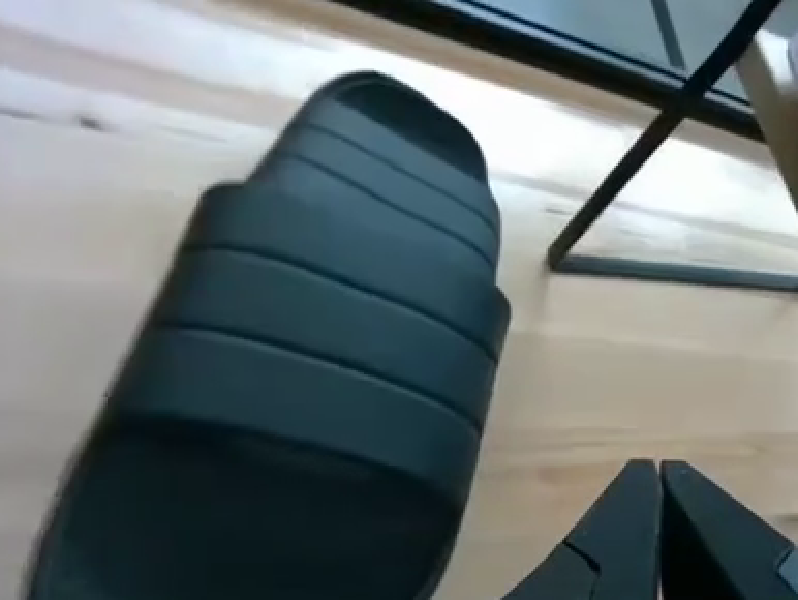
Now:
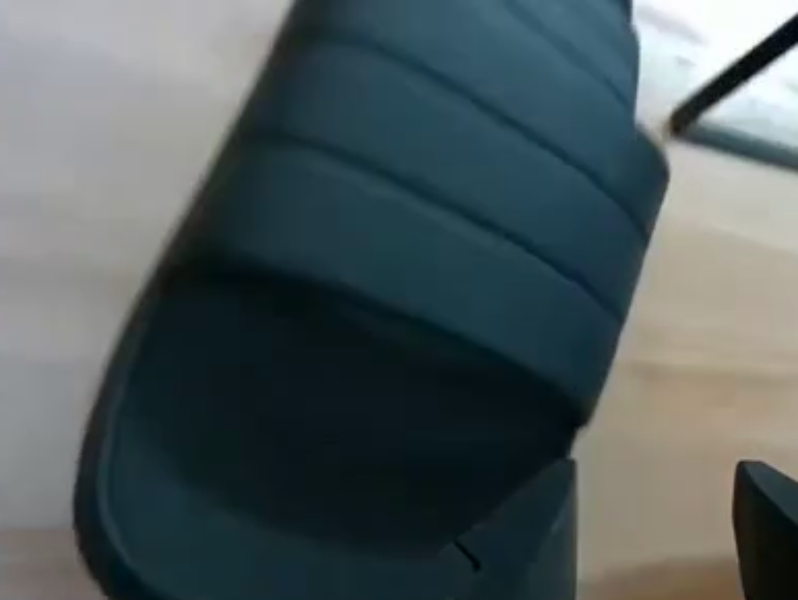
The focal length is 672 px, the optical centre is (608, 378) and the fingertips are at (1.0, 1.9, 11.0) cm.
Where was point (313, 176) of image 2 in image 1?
[207, 348]
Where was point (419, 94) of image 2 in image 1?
[285, 278]
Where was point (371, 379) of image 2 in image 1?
[271, 497]
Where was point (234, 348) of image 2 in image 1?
[153, 487]
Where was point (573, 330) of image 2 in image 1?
[437, 436]
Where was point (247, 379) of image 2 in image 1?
[166, 510]
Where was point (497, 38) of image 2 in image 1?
[347, 228]
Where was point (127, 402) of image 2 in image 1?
[64, 544]
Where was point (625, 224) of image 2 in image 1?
[473, 350]
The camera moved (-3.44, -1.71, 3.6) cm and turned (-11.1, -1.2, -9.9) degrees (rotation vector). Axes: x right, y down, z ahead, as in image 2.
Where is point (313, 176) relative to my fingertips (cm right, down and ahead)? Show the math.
Same point in image 1: (207, 348)
Lens distortion: small
With the camera's turn undone = (207, 348) rotated by (11.1, 1.2, 9.9) degrees = (234, 146)
Disparity in x = 234 - 313 = -79 px
Pixels from centre = 234 - 608 = -374 px
Depth = (focal length · move right - pixels from centre · move ahead) / disparity = (672 · (-3.44) - (-374) · 3.6) / (-79) = (-2311.68 - (-1346.4)) / (-79) = -965.28 / (-79) = 12.2 cm
Right of the camera = (x - centre x) · depth / focal length = (313 - 608) · 12.2 / 672 = -5.4 cm
Down from the camera = (y - centre y) · depth / focal length = (176 - 378) · 12.2 / 672 = -3.7 cm
From the fingertips = (right, down, depth) - fingertips = (-5.4, -3.7, 12.2) - (1.0, 1.9, 11.0) = (-6.4, -5.6, 1.2) cm
Between the fingers? no
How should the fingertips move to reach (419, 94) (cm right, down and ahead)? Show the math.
Same point in image 1: (285, 278)
Lens distortion: small
With the camera's turn undone = (285, 278) rotated by (11.1, 1.2, 9.9) degrees = (319, 85)
Disparity in x = 319 - 419 = -100 px
Pixels from centre = 319 - 608 = -289 px
Depth = (focal length · move right - pixels from centre · move ahead) / disparity = (672 · (-3.44) - (-289) · 3.6) / (-100) = (-2311.68 - (-1040.4)) / (-100) = -1271.28 / (-100) = 12.7 cm
Right of the camera = (x - centre x) · depth / focal length = (419 - 608) · 12.7 / 672 = -3.6 cm
Down from the camera = (y - centre y) · depth / focal length = (94 - 378) · 12.7 / 672 = -5.4 cm
From the fingertips = (right, down, depth) - fingertips = (-3.6, -5.4, 12.7) - (1.0, 1.9, 11.0) = (-4.6, -7.3, 1.7) cm
Between the fingers? no
